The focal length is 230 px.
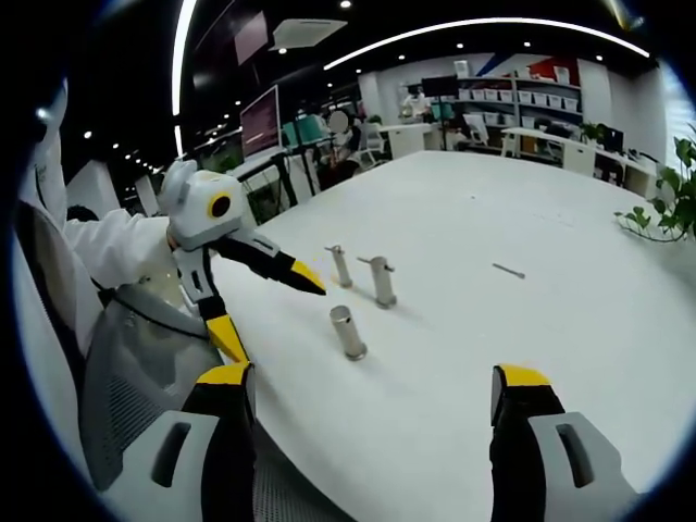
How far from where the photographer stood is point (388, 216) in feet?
1.612

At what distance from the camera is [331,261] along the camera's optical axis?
394mm

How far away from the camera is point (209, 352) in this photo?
27.7 centimetres

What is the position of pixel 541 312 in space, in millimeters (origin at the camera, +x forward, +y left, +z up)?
(213, -215, -55)

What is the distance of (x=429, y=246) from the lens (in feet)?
1.219

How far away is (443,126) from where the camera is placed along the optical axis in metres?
3.214

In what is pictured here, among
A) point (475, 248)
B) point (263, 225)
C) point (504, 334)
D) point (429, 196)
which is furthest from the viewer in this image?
point (263, 225)

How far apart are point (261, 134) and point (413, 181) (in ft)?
1.925

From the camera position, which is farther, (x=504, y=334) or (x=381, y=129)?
(x=381, y=129)

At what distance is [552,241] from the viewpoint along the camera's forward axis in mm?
306

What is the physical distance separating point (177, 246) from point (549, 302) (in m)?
0.433

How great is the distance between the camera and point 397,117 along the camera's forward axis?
16.231 ft

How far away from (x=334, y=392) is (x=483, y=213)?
1.405 feet

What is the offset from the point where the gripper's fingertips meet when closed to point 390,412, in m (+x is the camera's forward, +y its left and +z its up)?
(0.050, -0.022, -0.068)

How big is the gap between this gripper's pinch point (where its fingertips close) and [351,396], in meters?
0.095

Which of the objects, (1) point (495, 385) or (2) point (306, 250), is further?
(2) point (306, 250)

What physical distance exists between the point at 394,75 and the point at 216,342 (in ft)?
21.453

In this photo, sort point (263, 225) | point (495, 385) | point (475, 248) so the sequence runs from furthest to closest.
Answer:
point (263, 225) → point (475, 248) → point (495, 385)

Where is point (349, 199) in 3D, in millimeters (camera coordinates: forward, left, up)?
(636, 34, 190)

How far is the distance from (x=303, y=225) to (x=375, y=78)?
6.223 metres

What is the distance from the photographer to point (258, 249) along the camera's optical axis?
0.234 m

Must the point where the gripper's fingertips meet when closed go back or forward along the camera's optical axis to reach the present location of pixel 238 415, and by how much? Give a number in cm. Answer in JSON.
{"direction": "back", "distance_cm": 6.7}

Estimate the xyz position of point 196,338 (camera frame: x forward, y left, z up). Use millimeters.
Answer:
(278, 256, -111)

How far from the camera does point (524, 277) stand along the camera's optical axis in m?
0.264

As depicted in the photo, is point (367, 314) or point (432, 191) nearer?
point (367, 314)

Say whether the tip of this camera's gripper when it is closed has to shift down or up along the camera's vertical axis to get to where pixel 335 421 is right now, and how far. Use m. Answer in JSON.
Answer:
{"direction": "down", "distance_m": 0.080}

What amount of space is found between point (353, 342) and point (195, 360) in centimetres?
22.5
